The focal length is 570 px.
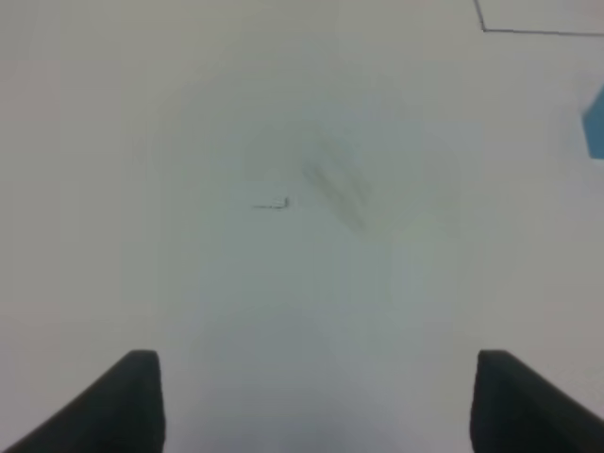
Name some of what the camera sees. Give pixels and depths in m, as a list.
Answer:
- blue cube (595,120): 0.430 m

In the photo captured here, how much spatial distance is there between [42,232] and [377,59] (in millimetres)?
287

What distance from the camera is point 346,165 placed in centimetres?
42.3

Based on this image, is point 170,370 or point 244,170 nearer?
point 170,370

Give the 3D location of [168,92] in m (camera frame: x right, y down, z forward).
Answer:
(-0.103, -0.102, 0.447)

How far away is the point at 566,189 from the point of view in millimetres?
421

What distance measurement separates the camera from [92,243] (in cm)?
38.5

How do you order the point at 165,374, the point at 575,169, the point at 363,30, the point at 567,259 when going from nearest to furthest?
the point at 165,374
the point at 567,259
the point at 575,169
the point at 363,30

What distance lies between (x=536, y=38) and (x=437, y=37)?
8.5 centimetres

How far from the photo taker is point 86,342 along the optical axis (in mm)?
354

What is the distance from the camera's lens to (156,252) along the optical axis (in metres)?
0.384

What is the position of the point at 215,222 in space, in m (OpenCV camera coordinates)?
(-0.059, -0.001, 0.397)

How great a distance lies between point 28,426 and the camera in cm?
33.0

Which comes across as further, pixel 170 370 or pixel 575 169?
pixel 575 169

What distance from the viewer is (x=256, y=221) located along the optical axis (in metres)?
0.398

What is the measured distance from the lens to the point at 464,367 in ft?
1.171

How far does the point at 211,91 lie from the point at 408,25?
0.178m

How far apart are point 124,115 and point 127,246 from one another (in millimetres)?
110
